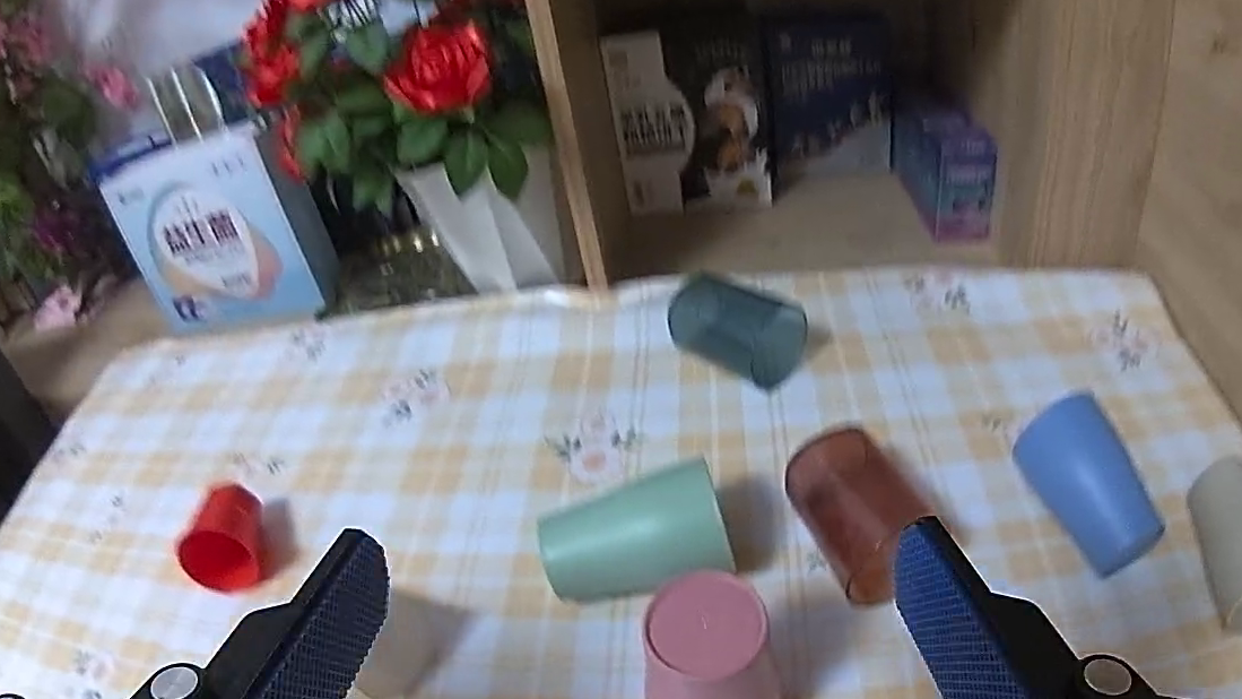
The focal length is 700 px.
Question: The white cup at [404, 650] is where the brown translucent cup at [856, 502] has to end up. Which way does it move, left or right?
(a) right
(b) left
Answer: (b)

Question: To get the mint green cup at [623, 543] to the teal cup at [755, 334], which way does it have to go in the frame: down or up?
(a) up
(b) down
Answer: (a)

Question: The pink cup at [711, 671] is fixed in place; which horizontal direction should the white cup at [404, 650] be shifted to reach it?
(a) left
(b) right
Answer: (b)

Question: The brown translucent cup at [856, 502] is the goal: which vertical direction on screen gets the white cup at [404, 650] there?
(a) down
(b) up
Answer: (b)

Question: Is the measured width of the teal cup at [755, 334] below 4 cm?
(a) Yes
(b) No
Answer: (b)

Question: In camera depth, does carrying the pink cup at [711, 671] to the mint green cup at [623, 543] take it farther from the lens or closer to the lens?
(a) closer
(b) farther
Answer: (b)

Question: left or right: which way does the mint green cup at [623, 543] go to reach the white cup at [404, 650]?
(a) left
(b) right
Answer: (a)

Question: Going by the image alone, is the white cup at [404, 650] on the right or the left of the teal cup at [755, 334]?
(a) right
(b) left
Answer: (b)

